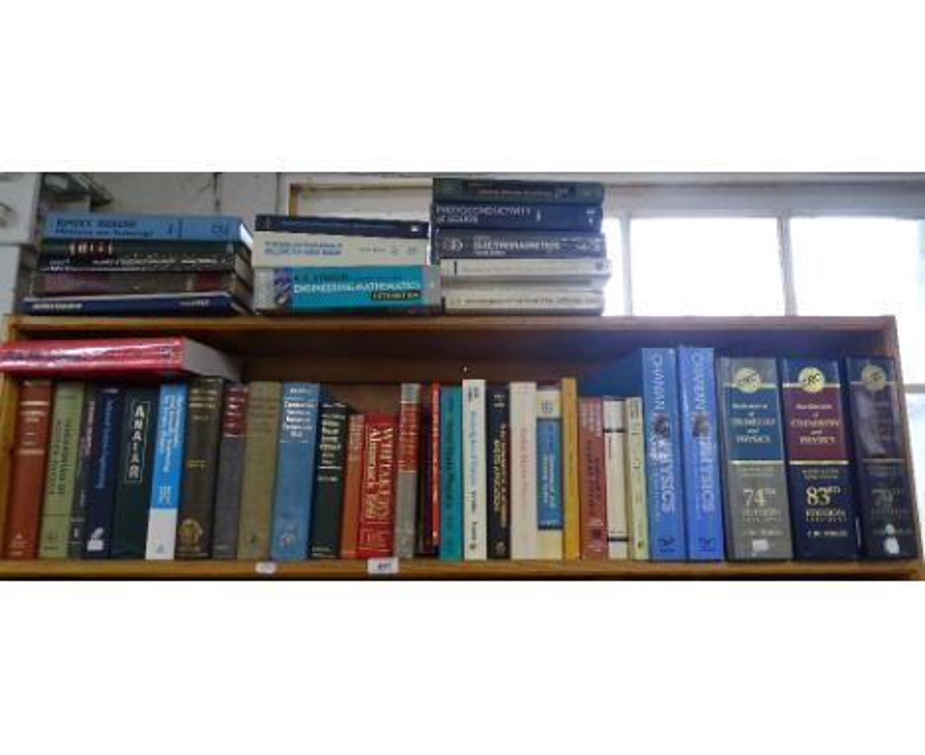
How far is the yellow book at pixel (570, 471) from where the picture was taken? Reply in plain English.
I'd say 117.3 cm.
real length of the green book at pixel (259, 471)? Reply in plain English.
22.9 cm end to end.
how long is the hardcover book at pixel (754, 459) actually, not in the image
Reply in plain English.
25.2 cm or so.
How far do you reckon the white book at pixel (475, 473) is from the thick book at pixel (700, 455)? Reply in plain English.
Somewhere around 28.5 cm.
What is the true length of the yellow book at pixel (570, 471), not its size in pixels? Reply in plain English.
Estimated 22.8 cm.
